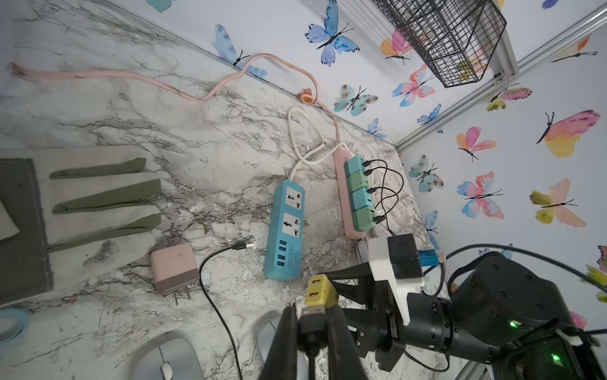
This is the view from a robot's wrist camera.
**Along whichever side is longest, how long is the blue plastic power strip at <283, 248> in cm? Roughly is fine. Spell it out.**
sixteen centimetres

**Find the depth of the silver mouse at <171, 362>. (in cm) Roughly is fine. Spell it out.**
twenty-two centimetres

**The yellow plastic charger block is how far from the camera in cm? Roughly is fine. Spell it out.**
twenty-six centimetres

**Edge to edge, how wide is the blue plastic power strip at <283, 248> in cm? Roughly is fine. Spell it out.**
six centimetres

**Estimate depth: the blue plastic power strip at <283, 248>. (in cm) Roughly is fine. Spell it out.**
thirty-three centimetres

